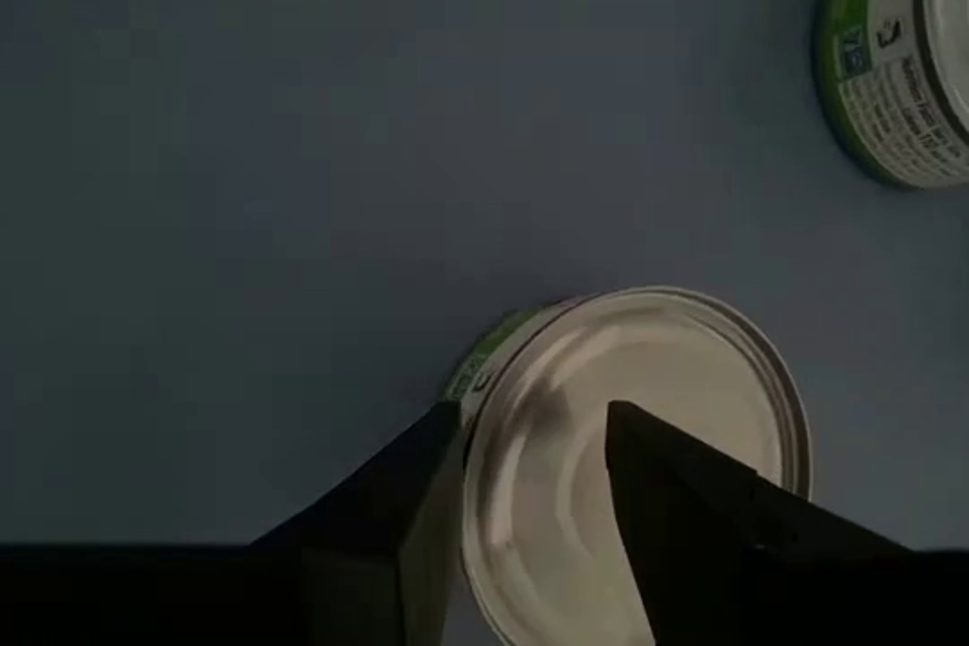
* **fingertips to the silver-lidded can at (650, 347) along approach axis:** 18 millimetres.
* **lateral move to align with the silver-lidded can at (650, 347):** 26 millimetres right.
